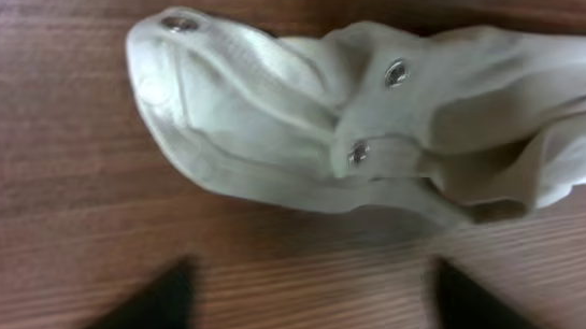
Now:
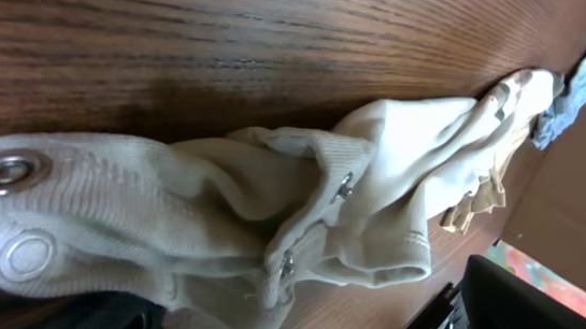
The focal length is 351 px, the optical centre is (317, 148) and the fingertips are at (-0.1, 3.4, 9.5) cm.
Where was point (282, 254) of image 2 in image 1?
[352, 137]
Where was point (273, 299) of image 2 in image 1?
[340, 168]
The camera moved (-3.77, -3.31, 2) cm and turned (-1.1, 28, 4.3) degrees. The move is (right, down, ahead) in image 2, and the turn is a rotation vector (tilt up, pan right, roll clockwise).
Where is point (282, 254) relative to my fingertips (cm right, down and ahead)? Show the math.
In image 1: (352, 137)
Lens distortion: small
Corrected for the turn = (352, 137) rotated by (1.1, -28, -4.3) degrees = (172, 133)
Disparity in y = 133 − 254 = -121 px
Pixels from centre = 133 − 148 = -15 px
Depth = (focal length × move down − pixels from centre × move ahead) / disparity = (351 × (-3.31) − (-15) × 2) / (-121) = (-1161.81 − (-30)) / (-121) = -1131.81 / (-121) = 9.4 cm
Right of the camera = (x − centre x) × depth / focal length = (282 − 317) × 9.4 / 351 = -0.9 cm
Down from the camera = (y − centre y) × depth / focal length = (254 − 148) × 9.4 / 351 = 2.8 cm
Offset = (right, down, depth) − fingertips = (-0.9, 2.8, 9.4) − (-0.1, 3.4, 9.5) = (-0.8, -0.6, -0.1) cm
Between the fingers? yes
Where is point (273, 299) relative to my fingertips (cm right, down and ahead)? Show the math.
In image 1: (340, 168)
Lens distortion: small
Corrected for the turn = (340, 168) rotated by (1.1, -28, -4.3) degrees = (161, 168)
Disparity in y = 168 − 299 = -131 px
Pixels from centre = 168 − 148 = 20 px
Depth = (focal length × move down − pixels from centre × move ahead) / disparity = (351 × (-3.31) − 20 × 2) / (-131) = (-1161.81 − 40) / (-131) = -1201.81 / (-131) = 9.2 cm
Right of the camera = (x − centre x) × depth / focal length = (273 − 317) × 9.2 / 351 = -1.2 cm
Down from the camera = (y − centre y) × depth / focal length = (299 − 148) × 9.2 / 351 = 4.0 cm
Offset = (right, down, depth) − fingertips = (-1.2, 4.0, 9.2) − (-0.1, 3.4, 9.5) = (-1.1, 0.6, -0.3) cm
Between the fingers? yes
